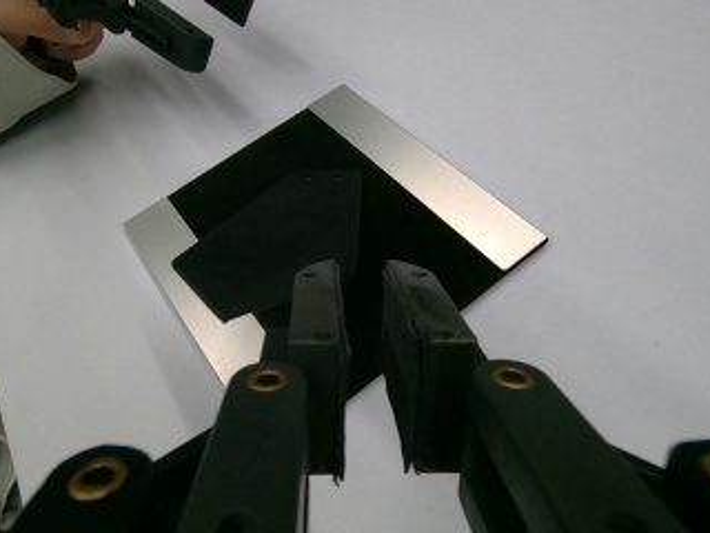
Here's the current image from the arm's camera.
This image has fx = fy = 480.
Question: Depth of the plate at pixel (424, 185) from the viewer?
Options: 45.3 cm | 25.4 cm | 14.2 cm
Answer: 25.4 cm

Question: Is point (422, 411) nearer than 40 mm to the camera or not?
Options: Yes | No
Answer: No

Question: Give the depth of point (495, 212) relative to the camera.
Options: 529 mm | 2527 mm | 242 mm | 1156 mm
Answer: 242 mm

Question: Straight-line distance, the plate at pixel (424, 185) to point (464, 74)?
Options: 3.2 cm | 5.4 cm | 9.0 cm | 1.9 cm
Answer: 9.0 cm

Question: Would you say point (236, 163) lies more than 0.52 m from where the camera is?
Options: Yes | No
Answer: No

